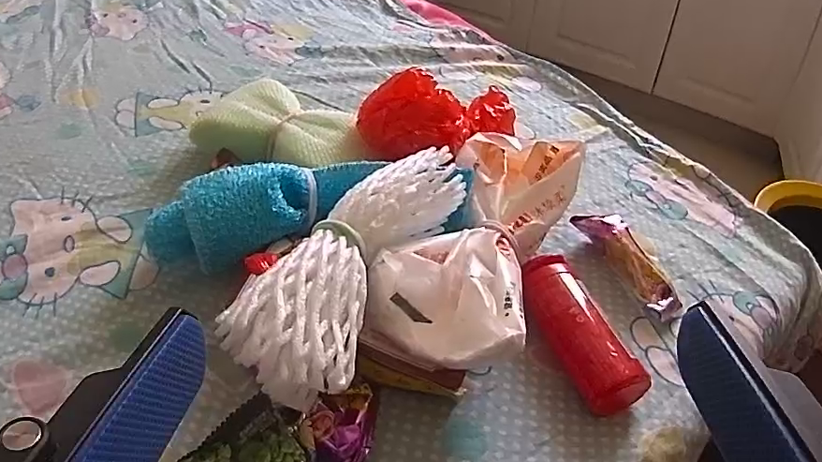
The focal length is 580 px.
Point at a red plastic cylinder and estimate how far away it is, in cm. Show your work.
Location: (583, 330)
Edges: (552, 353), (603, 316)
Apparent size = sqrt((603 - 552)^2 + (353 - 316)^2) = 63 px
Real size: about 3.0 cm
Distance = focal length * real size / apparent size = 580 * 3.0 / 63 = 27.6 cm
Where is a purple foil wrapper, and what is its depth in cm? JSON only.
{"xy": [345, 424], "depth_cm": 21.4}
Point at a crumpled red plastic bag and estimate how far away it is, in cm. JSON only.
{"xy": [424, 116], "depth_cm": 34.7}
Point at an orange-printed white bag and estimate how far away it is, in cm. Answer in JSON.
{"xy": [528, 177], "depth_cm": 32.3}
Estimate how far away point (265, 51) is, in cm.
51.6
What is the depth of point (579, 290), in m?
0.281
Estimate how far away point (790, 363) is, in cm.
35.0
